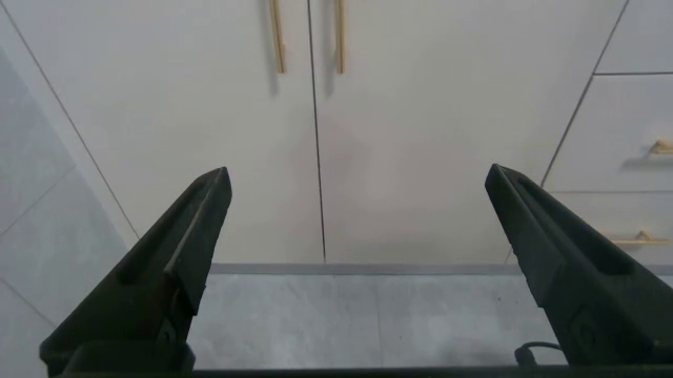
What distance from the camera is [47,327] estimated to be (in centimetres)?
56.2

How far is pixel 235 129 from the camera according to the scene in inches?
21.49

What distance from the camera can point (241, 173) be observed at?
605mm

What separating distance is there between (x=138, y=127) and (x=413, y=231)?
0.532 meters

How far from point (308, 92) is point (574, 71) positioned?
1.251ft

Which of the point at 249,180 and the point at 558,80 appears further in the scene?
the point at 249,180

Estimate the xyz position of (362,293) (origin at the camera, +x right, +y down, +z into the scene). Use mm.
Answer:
(69, 243, 838)

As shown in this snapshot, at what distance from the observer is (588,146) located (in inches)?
22.21

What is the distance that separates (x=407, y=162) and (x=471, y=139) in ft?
0.357

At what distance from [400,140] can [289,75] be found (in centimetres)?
20.1

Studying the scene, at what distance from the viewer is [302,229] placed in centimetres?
70.1

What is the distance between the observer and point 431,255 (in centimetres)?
75.6

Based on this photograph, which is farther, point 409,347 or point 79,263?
point 409,347

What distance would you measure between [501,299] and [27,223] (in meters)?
0.935

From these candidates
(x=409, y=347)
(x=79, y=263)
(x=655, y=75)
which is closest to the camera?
(x=655, y=75)

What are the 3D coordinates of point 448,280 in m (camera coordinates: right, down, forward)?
(0.286, 0.217, 0.857)

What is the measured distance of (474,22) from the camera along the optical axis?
0.441 metres

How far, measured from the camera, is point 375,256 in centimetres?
76.0

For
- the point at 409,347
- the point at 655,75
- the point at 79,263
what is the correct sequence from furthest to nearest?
1. the point at 409,347
2. the point at 79,263
3. the point at 655,75

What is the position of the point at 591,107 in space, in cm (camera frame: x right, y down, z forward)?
(39.4, -13.2, 51.8)

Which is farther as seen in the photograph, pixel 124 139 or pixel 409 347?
pixel 409 347

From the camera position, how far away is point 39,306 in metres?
0.545

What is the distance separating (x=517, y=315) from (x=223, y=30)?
81.8 cm
